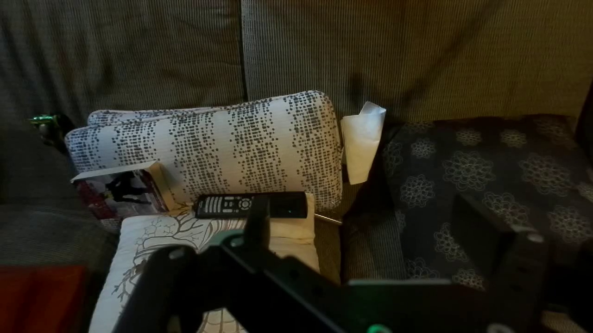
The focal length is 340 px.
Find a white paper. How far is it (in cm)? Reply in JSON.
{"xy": [363, 140], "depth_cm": 78.7}
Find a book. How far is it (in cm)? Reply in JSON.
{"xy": [123, 192], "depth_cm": 67.9}
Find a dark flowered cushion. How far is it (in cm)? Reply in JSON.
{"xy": [468, 171], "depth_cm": 69.3}
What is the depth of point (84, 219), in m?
0.864
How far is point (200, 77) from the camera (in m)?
0.804
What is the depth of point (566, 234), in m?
0.609
